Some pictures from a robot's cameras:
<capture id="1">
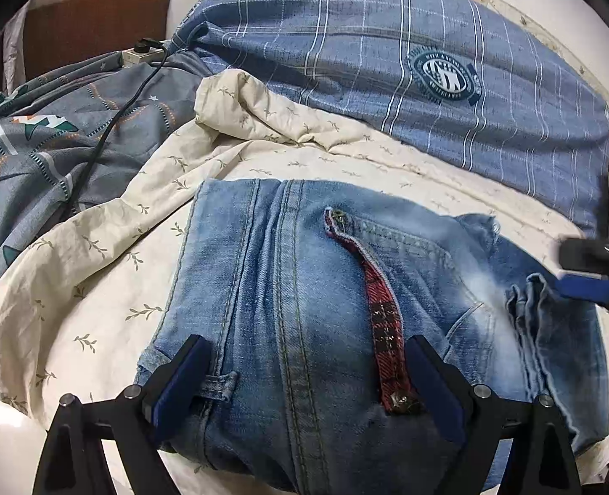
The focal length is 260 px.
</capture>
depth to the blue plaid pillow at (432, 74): 0.34 m
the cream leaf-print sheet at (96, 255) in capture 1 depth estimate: 0.15 m
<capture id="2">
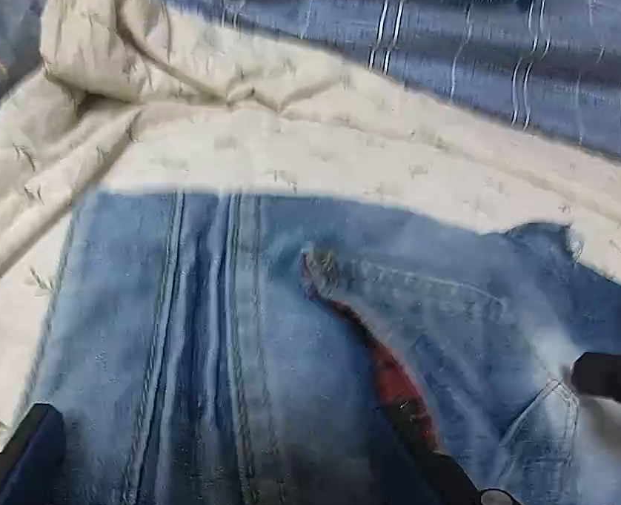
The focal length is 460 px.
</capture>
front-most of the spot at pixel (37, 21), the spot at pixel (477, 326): The spot at pixel (477, 326)
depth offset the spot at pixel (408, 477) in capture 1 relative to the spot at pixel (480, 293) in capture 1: -0.09 m
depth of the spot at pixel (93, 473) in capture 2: 0.10 m
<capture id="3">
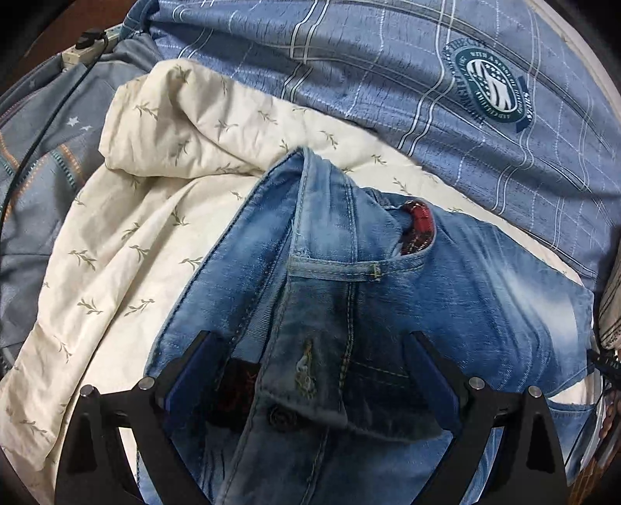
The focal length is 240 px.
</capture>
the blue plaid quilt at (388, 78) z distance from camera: 0.19 m
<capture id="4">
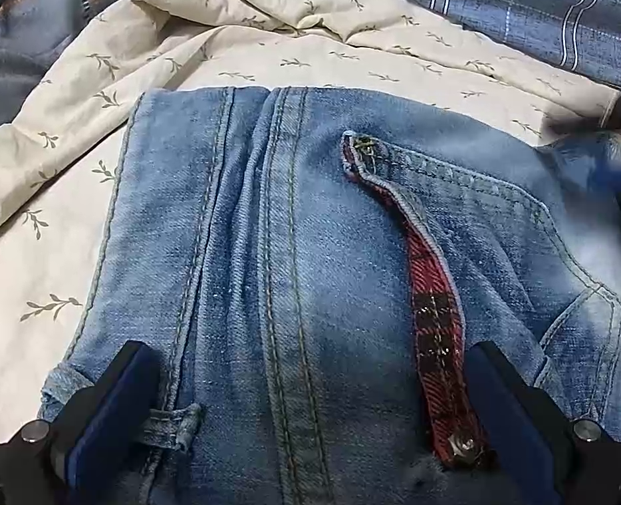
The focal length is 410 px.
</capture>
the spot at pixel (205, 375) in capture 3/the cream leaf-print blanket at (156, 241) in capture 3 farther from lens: The cream leaf-print blanket at (156, 241) in capture 3
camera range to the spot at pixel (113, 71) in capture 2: 0.29 m
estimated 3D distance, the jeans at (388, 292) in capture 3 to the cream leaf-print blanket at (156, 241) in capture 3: 0.16 m
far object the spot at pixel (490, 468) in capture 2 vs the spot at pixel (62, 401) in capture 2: The spot at pixel (490, 468) in capture 2
